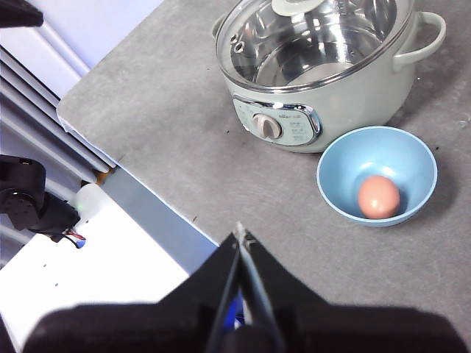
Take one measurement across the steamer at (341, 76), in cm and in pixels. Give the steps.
Physical size ≈ 22.4 cm
Edge pixels: (224, 76), (413, 76)
Apparent size = 413 − 224 = 189 px
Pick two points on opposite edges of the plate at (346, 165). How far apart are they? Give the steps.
Physical size ≈ 11.9 cm
Edge pixels: (323, 153), (430, 196)
Apparent size = √((430 − 323)² + (196 − 153)²) = 115 px
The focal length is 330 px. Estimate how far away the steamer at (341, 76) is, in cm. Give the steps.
Distance from the camera = focal length × physical size / apparent size = 330 × 22.4 / 189 = 39.1 cm
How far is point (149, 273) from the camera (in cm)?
47.0
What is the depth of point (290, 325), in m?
0.06
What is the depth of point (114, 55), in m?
0.82
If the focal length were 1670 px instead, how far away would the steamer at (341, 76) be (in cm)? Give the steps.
Distance from the camera = focal length × physical size / apparent size = 1670 × 22.4 / 189 = 197.9 cm
